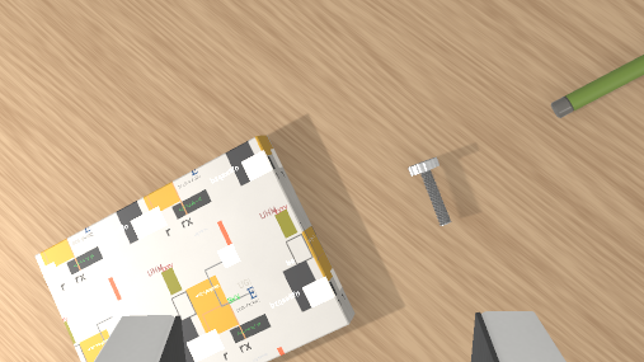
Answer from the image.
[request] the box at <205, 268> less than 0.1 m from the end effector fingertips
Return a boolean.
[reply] false
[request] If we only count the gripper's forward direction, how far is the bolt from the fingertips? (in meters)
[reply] Roughly 0.243 m.
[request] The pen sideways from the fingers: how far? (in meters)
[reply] For the pen: 0.175 m right.
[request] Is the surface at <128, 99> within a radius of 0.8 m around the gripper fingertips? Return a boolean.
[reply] true
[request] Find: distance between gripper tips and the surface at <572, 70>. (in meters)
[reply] 0.304 m away.
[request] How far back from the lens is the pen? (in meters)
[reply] Approximately 0.347 m.
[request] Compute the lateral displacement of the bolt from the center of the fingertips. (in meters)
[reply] It comes to 0.066 m right.
